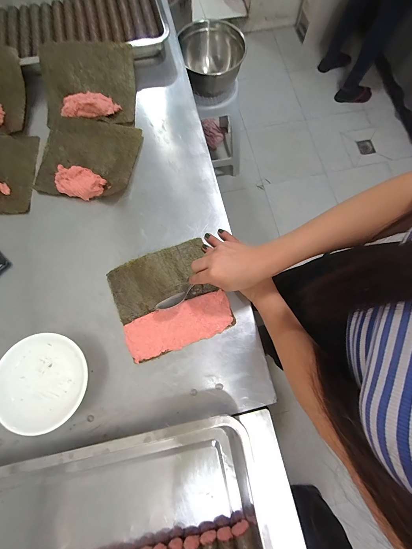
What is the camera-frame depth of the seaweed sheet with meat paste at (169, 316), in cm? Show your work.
Opposite edges: (124, 334), (228, 298)
Physical span across the line of sight: about 20.5 cm
Span in the image = sqrt((228 - 124)^2 + (334 - 298)^2) = 110 px
Focal length: about 250 px
Depth = focal length * physical span / span in the image = 250 * 20.5 / 110 = 46.6 cm
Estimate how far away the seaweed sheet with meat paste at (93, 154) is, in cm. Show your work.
Opposite edges: (42, 155), (138, 155)
Physical span across the line of sight: about 20.2 cm
Span in the image = 138 - 42 = 96 px
Depth = focal length * physical span / span in the image = 250 * 20.2 / 96 = 52.6 cm
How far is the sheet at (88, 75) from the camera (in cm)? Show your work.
Opposite edges: (43, 84), (135, 84)
Physical span across the line of sight: about 20.6 cm
Span in the image = 135 - 43 = 92 px
Depth = focal length * physical span / span in the image = 250 * 20.6 / 92 = 56.0 cm
